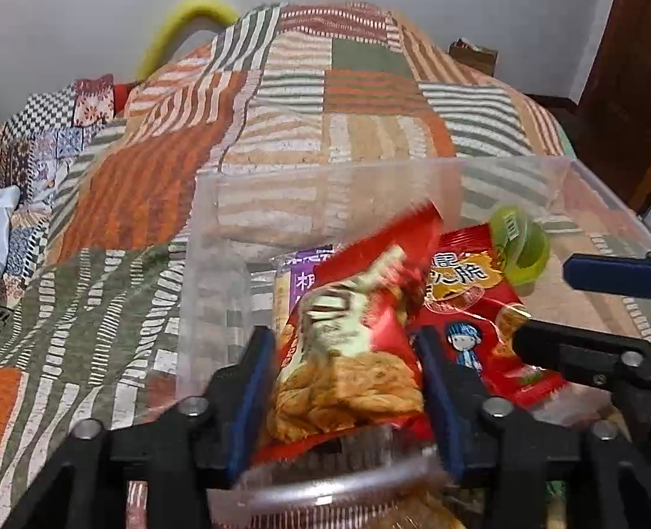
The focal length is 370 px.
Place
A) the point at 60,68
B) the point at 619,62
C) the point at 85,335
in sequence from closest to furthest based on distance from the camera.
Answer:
the point at 85,335, the point at 60,68, the point at 619,62

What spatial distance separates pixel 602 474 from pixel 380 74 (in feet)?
1.53

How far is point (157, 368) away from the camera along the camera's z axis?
18.7 centimetres

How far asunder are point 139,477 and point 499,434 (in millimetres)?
81

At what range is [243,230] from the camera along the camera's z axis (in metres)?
0.25

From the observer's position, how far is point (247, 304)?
22.4 centimetres

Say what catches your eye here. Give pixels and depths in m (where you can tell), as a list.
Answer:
- clear plastic bin (383, 165)
- red cartoon snack bag (474, 311): 0.177 m
- purple-wrapped bar (296, 274): 0.207 m
- red chips bag (353, 336): 0.113 m
- green cup (520, 246): 0.204 m

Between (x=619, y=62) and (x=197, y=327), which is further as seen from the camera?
(x=619, y=62)

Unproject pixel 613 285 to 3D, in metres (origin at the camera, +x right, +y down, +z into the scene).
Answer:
(0.132, 0.012, 0.135)

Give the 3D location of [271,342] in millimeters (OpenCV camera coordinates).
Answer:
(-17, 24, 114)

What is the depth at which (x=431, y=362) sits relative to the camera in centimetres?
10.1

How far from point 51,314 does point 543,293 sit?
1.175 ft

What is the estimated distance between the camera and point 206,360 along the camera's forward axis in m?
0.12

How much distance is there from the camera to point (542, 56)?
1589mm

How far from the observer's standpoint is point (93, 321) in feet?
0.69

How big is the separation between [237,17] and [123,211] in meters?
1.27

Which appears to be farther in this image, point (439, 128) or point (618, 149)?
point (618, 149)

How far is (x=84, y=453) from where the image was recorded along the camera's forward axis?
6.1cm
